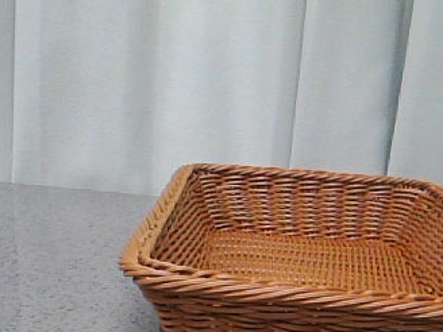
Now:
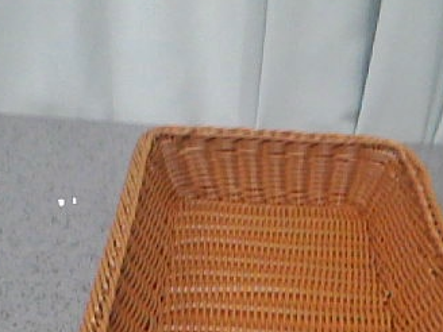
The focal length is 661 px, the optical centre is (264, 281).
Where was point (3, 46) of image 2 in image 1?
[55, 122]
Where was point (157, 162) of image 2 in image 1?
[195, 191]
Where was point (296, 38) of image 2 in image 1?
[324, 118]
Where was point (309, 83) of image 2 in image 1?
[336, 160]
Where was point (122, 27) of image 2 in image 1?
[165, 106]
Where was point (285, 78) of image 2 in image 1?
[313, 156]
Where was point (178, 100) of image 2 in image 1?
hidden
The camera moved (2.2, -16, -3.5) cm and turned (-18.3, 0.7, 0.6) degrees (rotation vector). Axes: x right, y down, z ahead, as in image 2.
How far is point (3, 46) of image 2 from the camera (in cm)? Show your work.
Match in image 1: (55, 122)
Lens distortion: small
Corrected for the turn = (55, 122) rotated by (18.3, -0.7, -0.6) degrees = (12, -128)
Shift in y = -128 - 46 = -174 px
Pixels from centre = -128 - 281 = -409 px
Depth = (focal length × move down - pixels from centre × move ahead) / shift = (661 × (-16) - (-409) × (-3.5)) / (-174) = (-10576 - 1431.5) / (-174) = -12007.5 / (-174) = 69.0 cm
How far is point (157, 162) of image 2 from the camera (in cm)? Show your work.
Match in image 1: (195, 191)
Lens distortion: small
Corrected for the turn = (195, 191) rotated by (18.3, -0.7, -0.6) degrees = (177, -42)
Shift in y = -42 - 162 = -204 px
Pixels from centre = -42 - 281 = -323 px
Depth = (focal length × move down - pixels from centre × move ahead) / shift = (661 × (-16) - (-323) × (-3.5)) / (-204) = (-10576 - 1130.5) / (-204) = -11706.5 / (-204) = 57.4 cm
